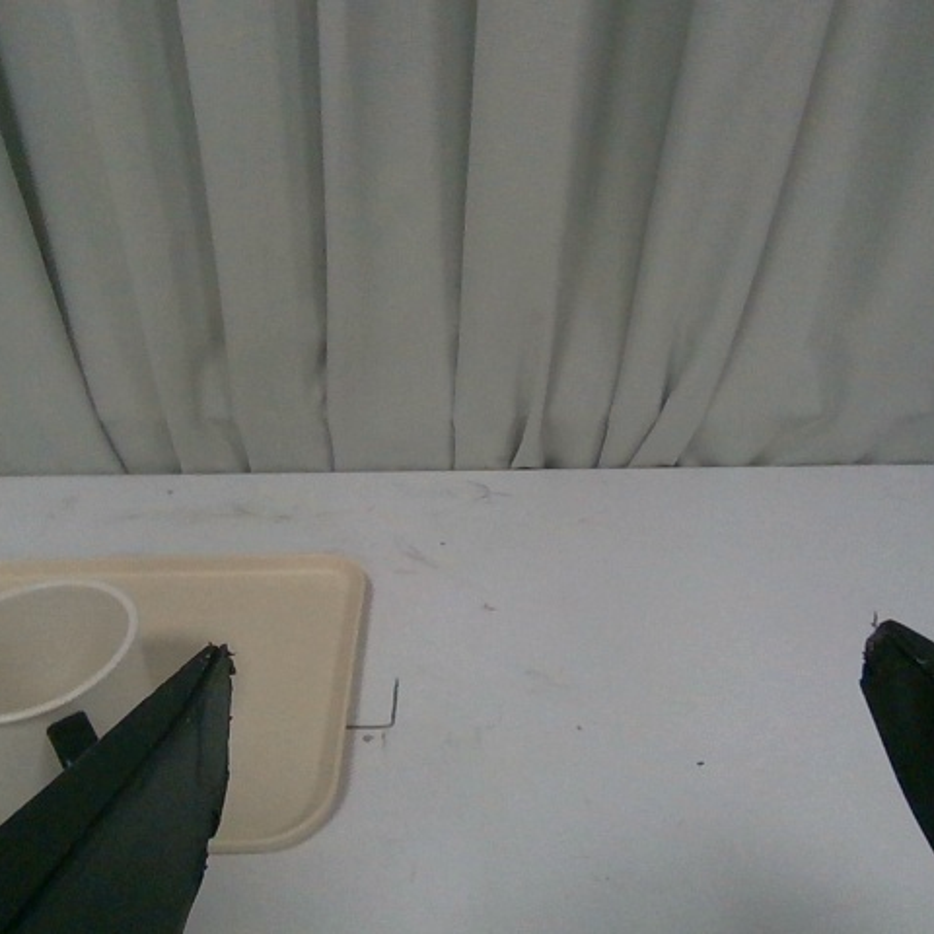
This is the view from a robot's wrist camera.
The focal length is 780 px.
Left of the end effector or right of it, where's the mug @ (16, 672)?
Easy: left.
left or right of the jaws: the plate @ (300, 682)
Left, I think.
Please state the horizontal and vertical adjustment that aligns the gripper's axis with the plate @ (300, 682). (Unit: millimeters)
The gripper should go 99 millimeters to the left and 261 millimeters down.
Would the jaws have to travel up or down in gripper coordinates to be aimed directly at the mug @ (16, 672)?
In the end effector's frame, the vertical direction toward the mug @ (16, 672) is down.
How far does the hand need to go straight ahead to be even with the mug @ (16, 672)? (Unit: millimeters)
Still 216 millimeters.
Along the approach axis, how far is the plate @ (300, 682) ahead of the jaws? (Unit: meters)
0.256 meters ahead.
